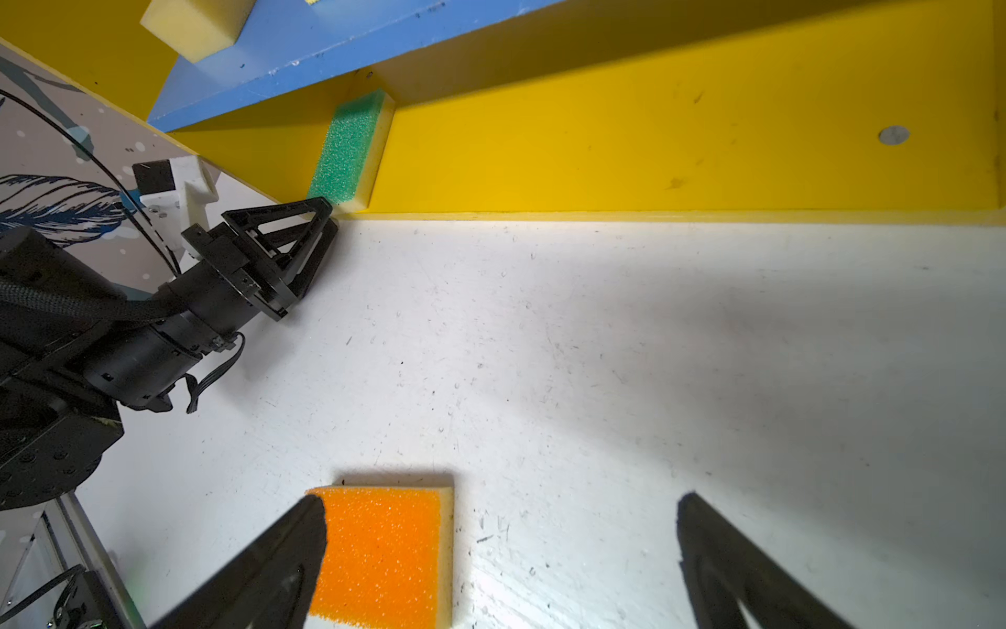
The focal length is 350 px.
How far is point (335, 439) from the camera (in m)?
0.284
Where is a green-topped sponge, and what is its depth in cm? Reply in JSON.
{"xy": [361, 123], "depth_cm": 34.4}
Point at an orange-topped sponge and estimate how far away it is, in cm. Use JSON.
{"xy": [385, 564], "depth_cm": 21.0}
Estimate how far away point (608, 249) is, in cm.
22.2
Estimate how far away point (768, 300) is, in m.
0.175
